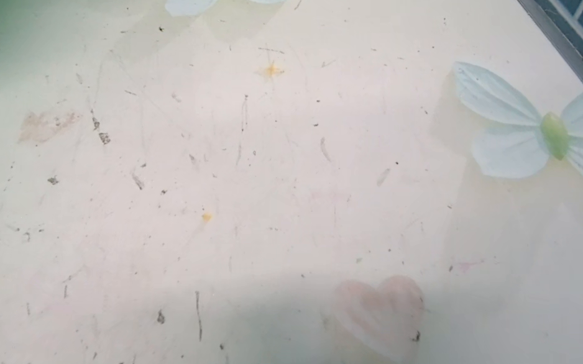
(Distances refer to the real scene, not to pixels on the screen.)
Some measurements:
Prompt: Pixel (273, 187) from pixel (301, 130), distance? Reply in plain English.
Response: A string stretched from pixel (273, 187) to pixel (301, 130) would measure 4.0 centimeters.

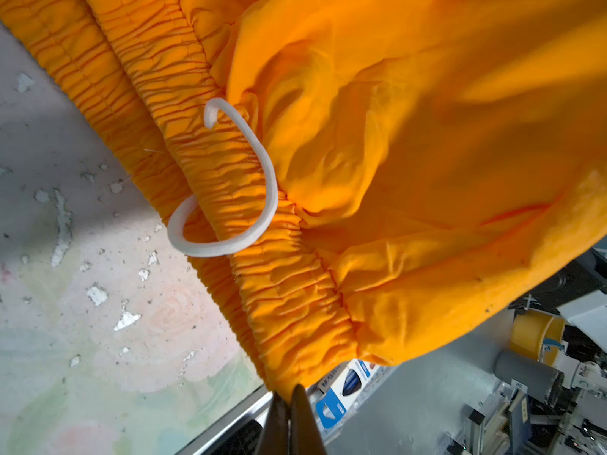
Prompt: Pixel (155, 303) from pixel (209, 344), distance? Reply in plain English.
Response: A string stretched from pixel (155, 303) to pixel (209, 344) would measure 5.5 centimeters.

